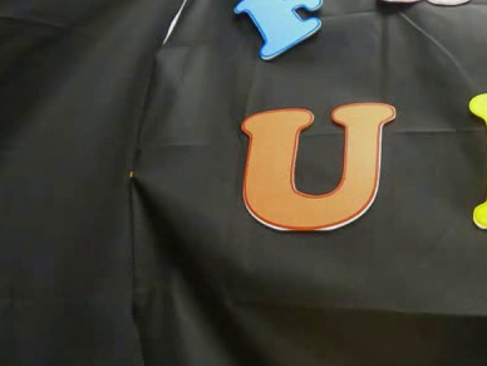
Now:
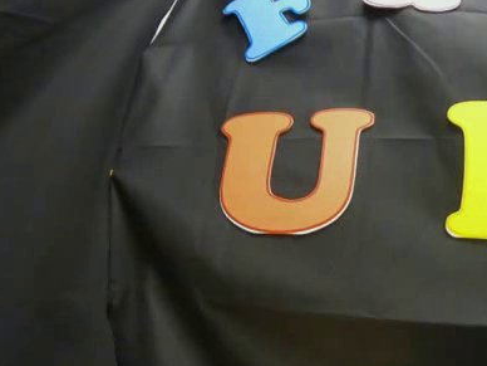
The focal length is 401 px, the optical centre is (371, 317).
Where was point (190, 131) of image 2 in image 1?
[209, 130]
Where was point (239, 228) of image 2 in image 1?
[264, 225]
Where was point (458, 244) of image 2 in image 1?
[486, 235]
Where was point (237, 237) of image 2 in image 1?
[263, 234]
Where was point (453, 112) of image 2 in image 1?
[475, 104]
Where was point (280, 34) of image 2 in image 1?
[294, 31]
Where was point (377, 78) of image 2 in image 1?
[395, 72]
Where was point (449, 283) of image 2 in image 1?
[479, 275]
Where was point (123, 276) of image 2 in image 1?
[148, 277]
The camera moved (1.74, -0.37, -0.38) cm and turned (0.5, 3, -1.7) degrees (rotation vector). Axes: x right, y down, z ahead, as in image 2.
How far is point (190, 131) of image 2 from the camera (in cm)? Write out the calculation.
In image 1: (209, 130)
Lens distortion: too large to triangulate
Estimated depth ≈ 70.3 cm
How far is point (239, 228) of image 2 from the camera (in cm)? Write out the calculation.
In image 1: (264, 225)
Lens distortion: too large to triangulate
Estimated depth ≈ 70.6 cm
